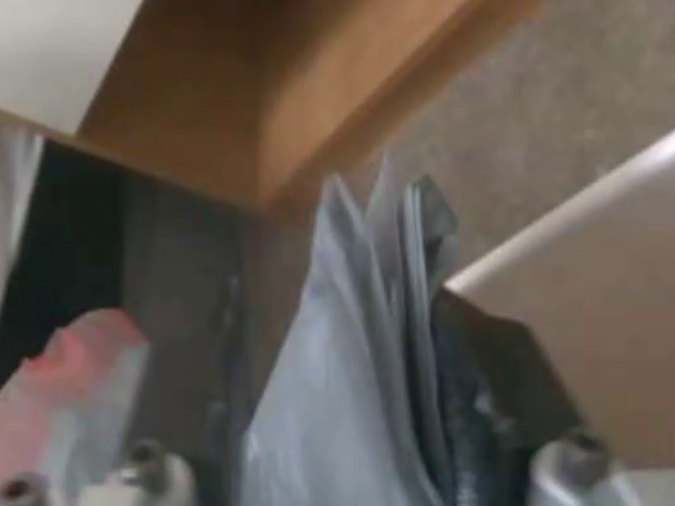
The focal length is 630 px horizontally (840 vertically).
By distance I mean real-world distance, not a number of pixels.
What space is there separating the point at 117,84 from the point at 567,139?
415 millimetres

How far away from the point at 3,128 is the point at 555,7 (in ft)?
1.670

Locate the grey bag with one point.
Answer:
(329, 459)

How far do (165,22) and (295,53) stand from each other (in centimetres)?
14.4

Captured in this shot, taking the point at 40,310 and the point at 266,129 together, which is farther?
the point at 266,129

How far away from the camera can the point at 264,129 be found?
71.5 centimetres

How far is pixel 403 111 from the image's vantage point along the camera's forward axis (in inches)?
24.65

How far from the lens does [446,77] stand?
59.4 centimetres

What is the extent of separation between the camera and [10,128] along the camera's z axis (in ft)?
1.967

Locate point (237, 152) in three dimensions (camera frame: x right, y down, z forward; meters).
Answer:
(-0.113, -0.083, 0.698)

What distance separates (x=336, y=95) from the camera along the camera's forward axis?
620mm

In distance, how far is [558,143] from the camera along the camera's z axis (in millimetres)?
507

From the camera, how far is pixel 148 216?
29.31 inches

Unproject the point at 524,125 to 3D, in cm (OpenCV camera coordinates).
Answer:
(15.0, -7.6, 53.3)

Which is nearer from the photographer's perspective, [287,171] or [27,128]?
[27,128]

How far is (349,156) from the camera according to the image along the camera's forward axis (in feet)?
2.180

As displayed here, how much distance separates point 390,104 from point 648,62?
0.748ft
